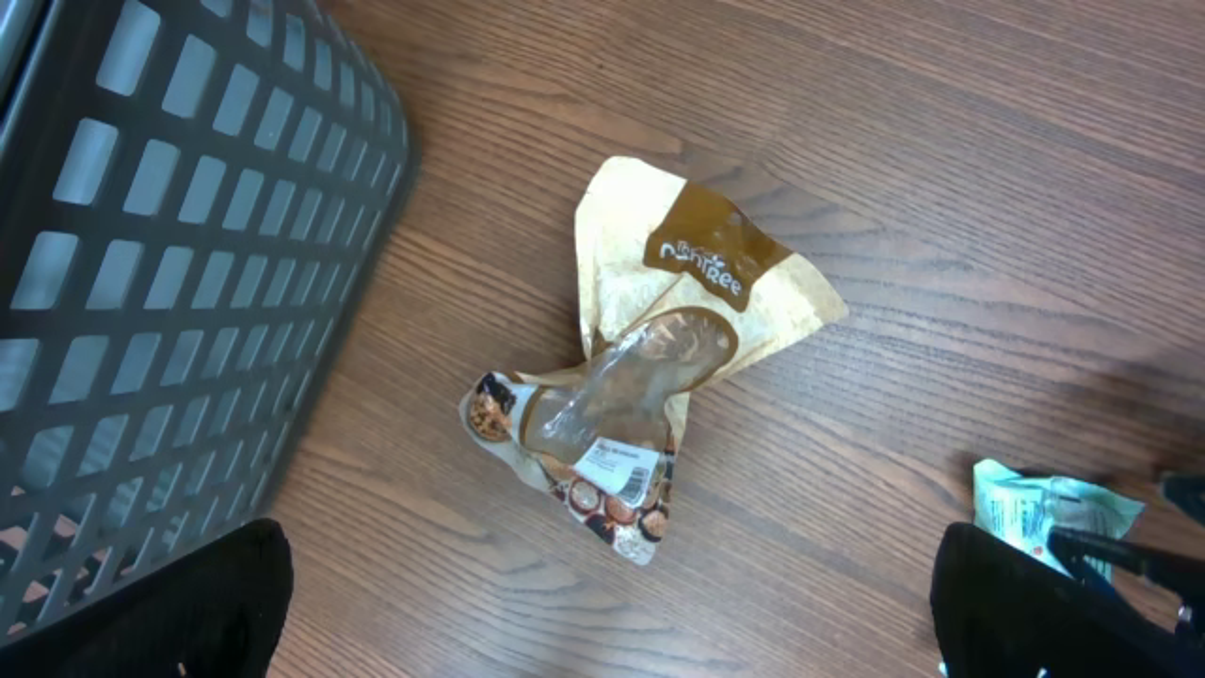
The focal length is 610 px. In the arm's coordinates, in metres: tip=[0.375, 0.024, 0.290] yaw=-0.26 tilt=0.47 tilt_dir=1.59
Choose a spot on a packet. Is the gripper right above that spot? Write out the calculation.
Packet: at (701, 298)
Going straight down, the gripper lands at: (663, 400)
Error right in the image ≈ 0.021 m
Error up in the image ≈ 0.055 m
Image right, in the arm's axes = (cos(yaw), sin(yaw)) = (cos(-0.26), sin(-0.26)) = (0.966, -0.257)
Image up, in the arm's axes = (-sin(yaw), cos(yaw)) = (0.257, 0.966)
Move = error right × image right + error up × image up = 0.021 × (0.966, -0.257) + 0.055 × (0.257, 0.966) = (0.034, 0.048) m
New position = tip + move = (0.375, 0.024) + (0.034, 0.048) = (0.409, 0.072) m
Distance to move = √(0.034² + 0.048²) = 0.059 m
Lined up (within 0.02 m)? 0.059 ≥ 0.02, so no
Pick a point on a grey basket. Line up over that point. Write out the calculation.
Grey basket: at (211, 157)
Going straight down, the gripper lands at: (663, 400)
Error right in the image ≈ -0.172 m
Error up in the image ≈ 0.103 m
Image right, in the arm's axes = (cos(yaw), sin(yaw)) = (cos(-0.26), sin(-0.26)) = (0.966, -0.257)
Image up, in the arm's axes = (-sin(yaw), cos(yaw)) = (0.257, 0.966)
Move = error right × image right + error up × image up = -0.172 × (0.966, -0.257) + 0.103 × (0.257, 0.966) = (-0.140, 0.144) m
New position = tip + move = (0.375, 0.024) + (-0.140, 0.144) = (0.235, 0.168) m
Distance to move = √((-0.140)² + 0.144²) = 0.201 m
Lined up to begin with (within 0.02 m)? 0.201 ≥ 0.02, so no
